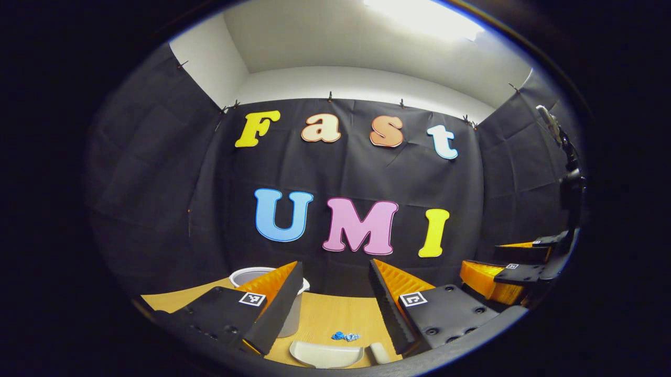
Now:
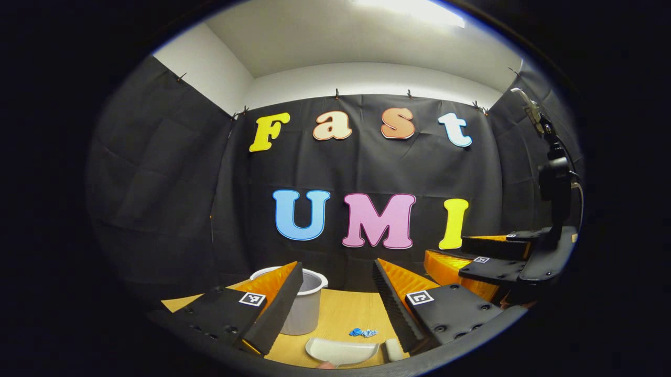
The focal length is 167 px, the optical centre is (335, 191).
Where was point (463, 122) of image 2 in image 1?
[451, 135]
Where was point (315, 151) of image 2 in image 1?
[302, 152]
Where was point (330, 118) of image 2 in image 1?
[320, 120]
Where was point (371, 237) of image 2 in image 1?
[352, 242]
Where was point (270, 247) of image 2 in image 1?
[248, 246]
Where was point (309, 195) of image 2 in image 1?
[292, 196]
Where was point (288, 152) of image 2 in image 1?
[274, 150]
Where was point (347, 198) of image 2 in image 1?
[330, 201]
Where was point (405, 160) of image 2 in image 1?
[391, 168]
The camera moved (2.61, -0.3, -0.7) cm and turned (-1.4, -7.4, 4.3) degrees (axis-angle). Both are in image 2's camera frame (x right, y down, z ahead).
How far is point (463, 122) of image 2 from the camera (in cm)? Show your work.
Same point in image 1: (451, 135)
Lens distortion: too large to triangulate
Depth ≈ 80.4 cm
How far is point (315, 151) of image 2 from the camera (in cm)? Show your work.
Same point in image 1: (302, 152)
Lens distortion: too large to triangulate
Depth ≈ 94.1 cm
